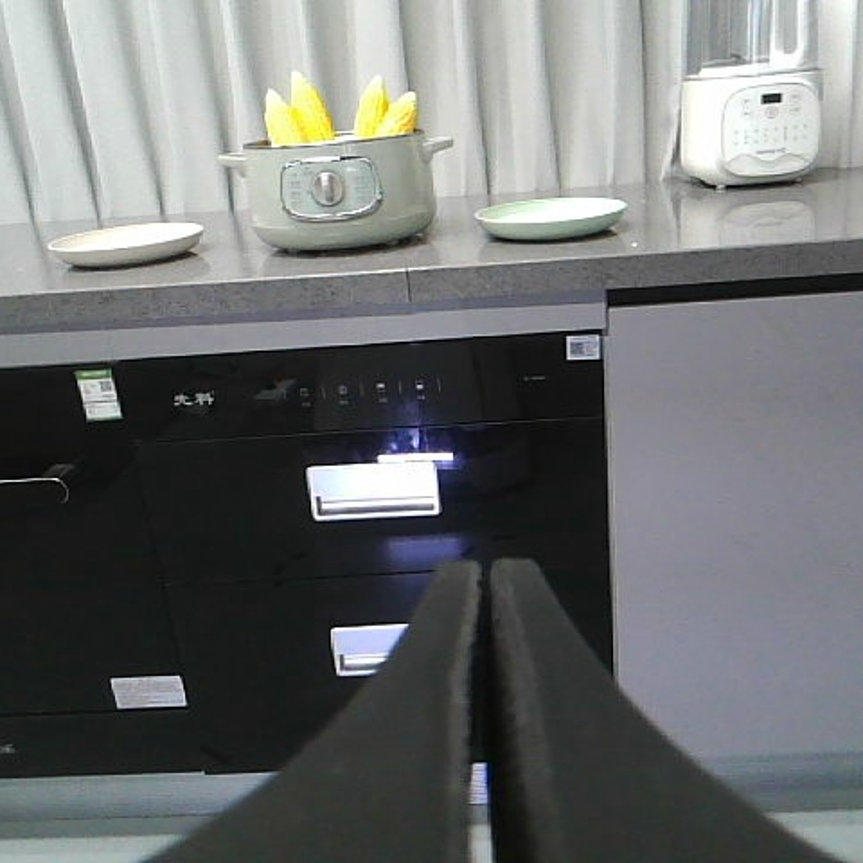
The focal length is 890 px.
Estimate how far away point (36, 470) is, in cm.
112.4
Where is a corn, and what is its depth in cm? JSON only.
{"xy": [373, 103], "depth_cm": 121.9}
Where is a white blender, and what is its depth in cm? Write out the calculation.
Location: (752, 81)
Opposite edges: (682, 93), (820, 93)
Span in pixels = 820 − 682 = 138 px
True span ≈ 20.7 cm
Distance from the camera = focal length × true span / span in pixels = 890 × 20.7 / 138 = 133.5 cm
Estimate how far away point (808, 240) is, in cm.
98.8
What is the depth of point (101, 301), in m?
1.030
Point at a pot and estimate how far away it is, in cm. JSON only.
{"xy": [346, 193], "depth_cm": 116.7}
